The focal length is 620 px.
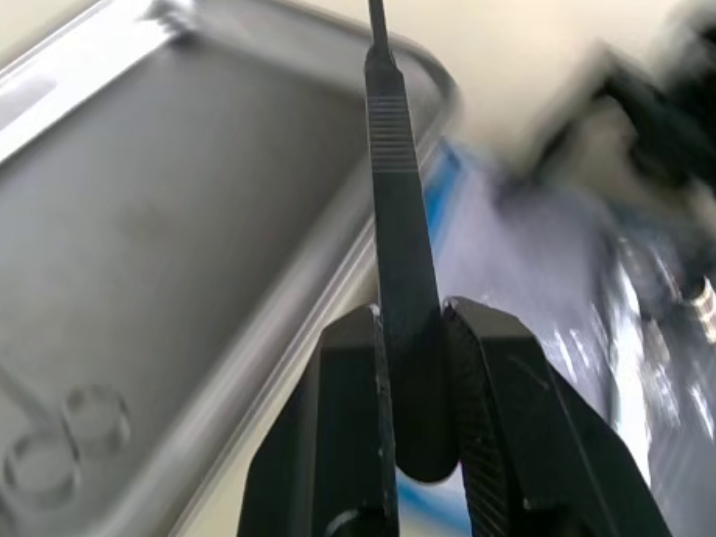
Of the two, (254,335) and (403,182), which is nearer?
(403,182)

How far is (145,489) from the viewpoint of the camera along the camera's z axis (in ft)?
0.650

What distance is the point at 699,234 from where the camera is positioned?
0.867ft

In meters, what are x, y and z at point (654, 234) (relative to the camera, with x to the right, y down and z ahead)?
(0.129, -0.015, 0.264)

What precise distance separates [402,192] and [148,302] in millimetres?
162

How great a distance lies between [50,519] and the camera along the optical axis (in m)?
0.192

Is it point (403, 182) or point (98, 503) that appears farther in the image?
point (98, 503)

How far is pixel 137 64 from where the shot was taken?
1.097 feet

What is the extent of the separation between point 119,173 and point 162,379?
11.4cm

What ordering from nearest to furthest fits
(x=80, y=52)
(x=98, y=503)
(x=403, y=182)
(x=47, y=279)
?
(x=403, y=182)
(x=98, y=503)
(x=47, y=279)
(x=80, y=52)

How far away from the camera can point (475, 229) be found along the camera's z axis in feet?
0.852

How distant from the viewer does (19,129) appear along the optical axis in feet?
0.986

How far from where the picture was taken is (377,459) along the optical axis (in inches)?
2.44

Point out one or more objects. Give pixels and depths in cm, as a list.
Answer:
- slim dark instrument [393, 168]: 11.6 cm

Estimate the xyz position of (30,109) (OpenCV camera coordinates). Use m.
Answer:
(-0.166, -0.080, 0.304)

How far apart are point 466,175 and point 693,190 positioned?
4.00 inches

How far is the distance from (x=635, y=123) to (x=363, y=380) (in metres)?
0.224

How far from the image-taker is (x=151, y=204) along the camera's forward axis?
273mm
